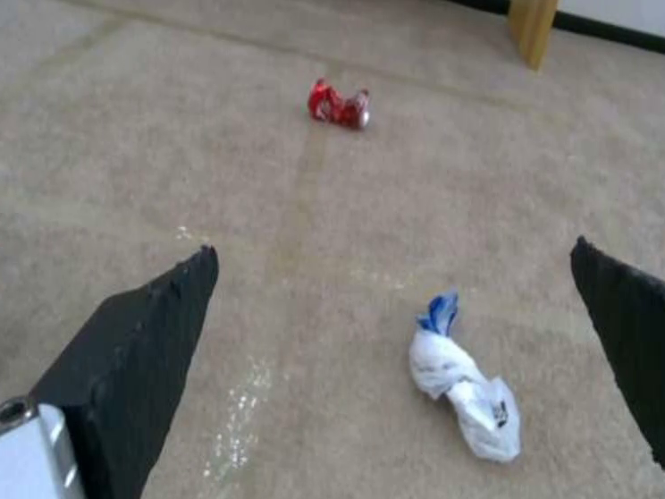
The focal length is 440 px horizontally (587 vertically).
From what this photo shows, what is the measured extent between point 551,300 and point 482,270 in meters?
0.10

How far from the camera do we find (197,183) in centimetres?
70.6

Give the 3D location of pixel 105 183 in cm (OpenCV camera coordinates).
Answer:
(-33.8, -7.3, 67.9)

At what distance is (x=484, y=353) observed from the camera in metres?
0.54

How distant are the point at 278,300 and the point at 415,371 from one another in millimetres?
186

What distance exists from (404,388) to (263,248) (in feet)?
0.83

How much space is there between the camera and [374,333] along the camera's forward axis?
0.54 m

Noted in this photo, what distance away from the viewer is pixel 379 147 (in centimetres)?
85.3

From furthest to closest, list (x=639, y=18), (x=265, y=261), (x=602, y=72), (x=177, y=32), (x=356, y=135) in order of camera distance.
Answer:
(x=639, y=18), (x=602, y=72), (x=177, y=32), (x=356, y=135), (x=265, y=261)

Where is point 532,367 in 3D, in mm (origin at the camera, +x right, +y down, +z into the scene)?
(254, 112, 531)

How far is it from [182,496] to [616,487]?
0.44m

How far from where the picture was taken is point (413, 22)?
56.48 inches

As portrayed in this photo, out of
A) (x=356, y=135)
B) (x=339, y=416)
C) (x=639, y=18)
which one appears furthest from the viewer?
(x=639, y=18)

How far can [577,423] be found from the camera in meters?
0.48

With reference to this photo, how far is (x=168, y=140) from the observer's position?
779 millimetres

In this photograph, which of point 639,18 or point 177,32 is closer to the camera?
point 177,32

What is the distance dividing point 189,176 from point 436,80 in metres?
0.69

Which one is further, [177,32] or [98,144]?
[177,32]

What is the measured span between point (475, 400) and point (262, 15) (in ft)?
3.58

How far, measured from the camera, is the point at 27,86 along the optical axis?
84.1 cm

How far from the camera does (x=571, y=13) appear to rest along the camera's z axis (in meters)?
1.64

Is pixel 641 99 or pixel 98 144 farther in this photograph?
pixel 641 99

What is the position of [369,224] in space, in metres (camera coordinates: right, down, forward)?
(0.060, -0.028, 0.685)
